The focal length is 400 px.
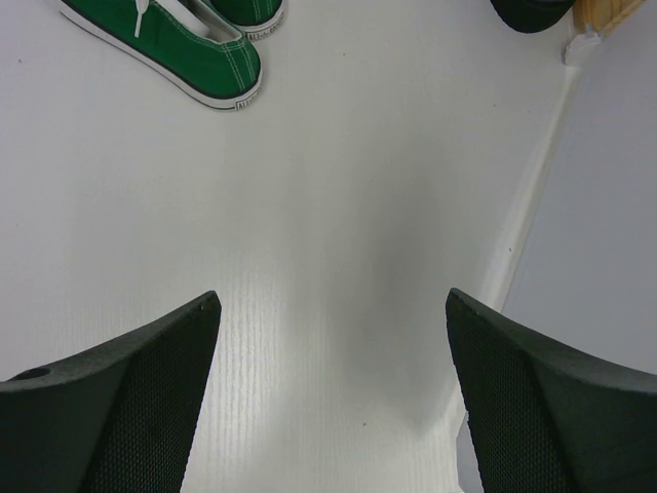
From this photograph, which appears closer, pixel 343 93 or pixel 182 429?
pixel 182 429

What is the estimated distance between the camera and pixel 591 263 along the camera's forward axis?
36.9 cm

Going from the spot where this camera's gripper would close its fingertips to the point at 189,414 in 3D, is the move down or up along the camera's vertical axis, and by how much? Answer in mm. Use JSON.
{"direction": "down", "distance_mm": 30}

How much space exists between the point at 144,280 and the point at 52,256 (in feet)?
0.253

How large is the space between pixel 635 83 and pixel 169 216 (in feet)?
1.514

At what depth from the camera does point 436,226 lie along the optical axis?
0.359m

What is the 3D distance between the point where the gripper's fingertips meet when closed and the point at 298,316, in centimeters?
19.7

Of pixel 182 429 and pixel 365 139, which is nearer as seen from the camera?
pixel 182 429

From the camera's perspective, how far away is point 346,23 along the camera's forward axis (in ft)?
1.221

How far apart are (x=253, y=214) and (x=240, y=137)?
0.228 feet

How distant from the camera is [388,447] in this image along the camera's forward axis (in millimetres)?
336

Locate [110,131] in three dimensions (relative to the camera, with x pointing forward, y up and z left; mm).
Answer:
(343, 100, 193)

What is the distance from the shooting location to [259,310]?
1.107 ft

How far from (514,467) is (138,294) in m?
0.314

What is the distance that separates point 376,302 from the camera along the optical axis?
1.139 ft

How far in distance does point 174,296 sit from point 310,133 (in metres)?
0.183

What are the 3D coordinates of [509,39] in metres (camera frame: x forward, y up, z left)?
(0.385, 0.202, -0.170)

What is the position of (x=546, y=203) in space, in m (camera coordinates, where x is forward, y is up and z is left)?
(0.371, 0.041, -0.197)

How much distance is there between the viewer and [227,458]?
0.322 metres

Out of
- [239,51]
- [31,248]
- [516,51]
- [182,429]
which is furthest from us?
[516,51]

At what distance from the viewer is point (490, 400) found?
0.105 metres

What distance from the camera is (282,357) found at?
335 mm

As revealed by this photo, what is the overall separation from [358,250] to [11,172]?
0.980 ft

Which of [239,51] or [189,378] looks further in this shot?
[239,51]

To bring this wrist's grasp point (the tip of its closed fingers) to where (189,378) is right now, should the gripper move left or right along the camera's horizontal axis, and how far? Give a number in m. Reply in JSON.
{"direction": "left", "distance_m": 0.041}

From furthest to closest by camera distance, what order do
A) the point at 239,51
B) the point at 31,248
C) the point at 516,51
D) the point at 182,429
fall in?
the point at 516,51, the point at 31,248, the point at 239,51, the point at 182,429

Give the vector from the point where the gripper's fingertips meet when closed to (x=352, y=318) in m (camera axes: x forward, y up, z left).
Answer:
(0.195, -0.042, -0.017)
